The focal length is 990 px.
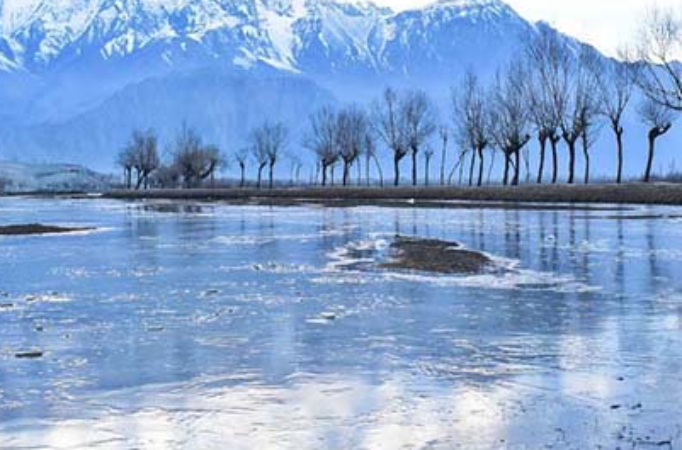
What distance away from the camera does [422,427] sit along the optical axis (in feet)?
27.4

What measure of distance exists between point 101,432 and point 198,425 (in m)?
0.78

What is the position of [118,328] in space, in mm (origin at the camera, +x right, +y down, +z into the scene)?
(-3096, 1439, 14206)

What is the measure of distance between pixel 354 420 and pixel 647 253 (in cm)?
1894

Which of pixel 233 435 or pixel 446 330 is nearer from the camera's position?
pixel 233 435

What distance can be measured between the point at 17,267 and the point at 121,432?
676 inches

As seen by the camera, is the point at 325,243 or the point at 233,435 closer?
the point at 233,435

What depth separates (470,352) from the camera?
1170 centimetres

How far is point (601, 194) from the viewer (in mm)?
75183

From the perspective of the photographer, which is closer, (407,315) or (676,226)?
(407,315)

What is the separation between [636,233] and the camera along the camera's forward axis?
114ft

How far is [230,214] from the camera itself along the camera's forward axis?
60.5 m

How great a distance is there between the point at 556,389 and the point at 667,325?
4.56m

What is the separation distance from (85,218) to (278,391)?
52375mm

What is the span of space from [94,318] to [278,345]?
4.06 m

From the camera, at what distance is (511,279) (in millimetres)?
19806

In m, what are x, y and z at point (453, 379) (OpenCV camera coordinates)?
(1.15, 1.58, 10.16)

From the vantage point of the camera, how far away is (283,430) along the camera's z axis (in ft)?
27.5

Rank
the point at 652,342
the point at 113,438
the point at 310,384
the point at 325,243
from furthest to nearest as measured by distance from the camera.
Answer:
the point at 325,243, the point at 652,342, the point at 310,384, the point at 113,438

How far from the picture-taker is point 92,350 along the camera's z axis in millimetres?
12400

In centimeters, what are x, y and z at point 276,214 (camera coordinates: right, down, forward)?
(-376, -62, 5876)

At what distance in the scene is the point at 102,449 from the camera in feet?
26.1

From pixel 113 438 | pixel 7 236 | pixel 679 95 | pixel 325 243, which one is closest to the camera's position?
pixel 113 438
